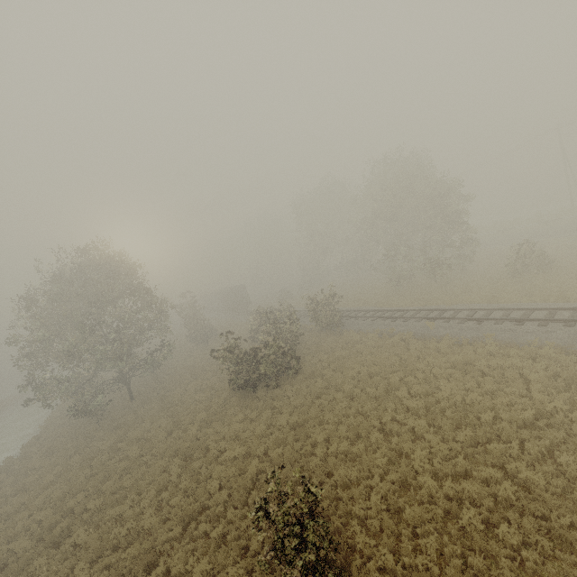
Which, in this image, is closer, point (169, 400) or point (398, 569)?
point (398, 569)

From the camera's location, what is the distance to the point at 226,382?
2344 cm

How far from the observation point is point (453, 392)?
43.8ft

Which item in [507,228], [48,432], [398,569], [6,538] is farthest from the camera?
[507,228]

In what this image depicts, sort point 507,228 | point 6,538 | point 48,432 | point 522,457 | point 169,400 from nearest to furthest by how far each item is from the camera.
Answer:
1. point 522,457
2. point 6,538
3. point 169,400
4. point 48,432
5. point 507,228

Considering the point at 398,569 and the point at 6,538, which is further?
the point at 6,538

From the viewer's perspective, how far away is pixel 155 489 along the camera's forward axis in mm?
13555

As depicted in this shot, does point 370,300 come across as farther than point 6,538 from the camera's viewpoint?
Yes

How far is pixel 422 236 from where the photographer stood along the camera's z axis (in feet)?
98.5

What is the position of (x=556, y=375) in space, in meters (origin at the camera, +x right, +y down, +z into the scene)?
(11.69, 3.79, 12.58)

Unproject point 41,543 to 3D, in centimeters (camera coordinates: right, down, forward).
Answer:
(-1131, 1168, 1323)

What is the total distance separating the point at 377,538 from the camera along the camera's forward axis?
27.3 ft

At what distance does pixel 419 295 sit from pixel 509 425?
19006 millimetres

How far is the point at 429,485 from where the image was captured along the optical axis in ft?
30.9

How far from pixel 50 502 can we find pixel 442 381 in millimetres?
21937

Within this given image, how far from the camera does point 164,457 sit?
52.3 ft

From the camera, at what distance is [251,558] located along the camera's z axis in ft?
29.4
